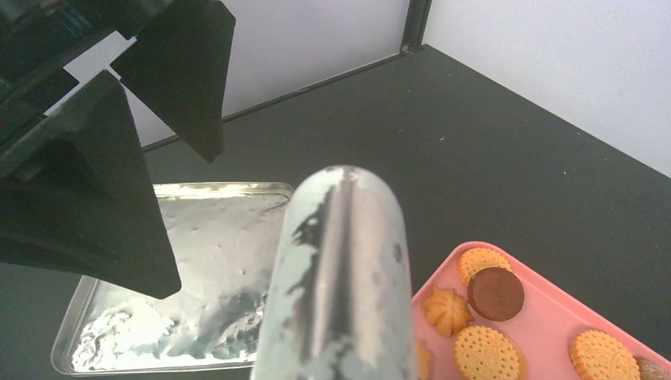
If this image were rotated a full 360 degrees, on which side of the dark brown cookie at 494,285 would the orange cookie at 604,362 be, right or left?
Right.
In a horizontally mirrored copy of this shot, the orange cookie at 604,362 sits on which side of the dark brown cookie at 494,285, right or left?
Left.
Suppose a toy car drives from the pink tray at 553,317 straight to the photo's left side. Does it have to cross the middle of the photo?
Yes.
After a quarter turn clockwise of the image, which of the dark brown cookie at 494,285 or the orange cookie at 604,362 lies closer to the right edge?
The dark brown cookie.
